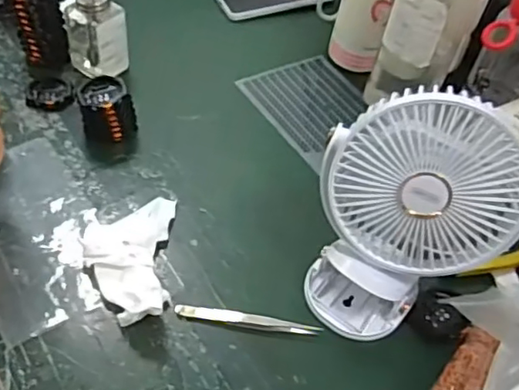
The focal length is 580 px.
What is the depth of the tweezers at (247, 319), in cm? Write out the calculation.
Opposite edges: (173, 308), (320, 333)
Real span parallel to the image plane ≈ 13.2 cm
Span in the image = √((320 − 173)² + (333 − 308)²) = 149 px
Distance = focal length × real span / span in the image = 580 × 13.2 / 149 = 51.4 cm
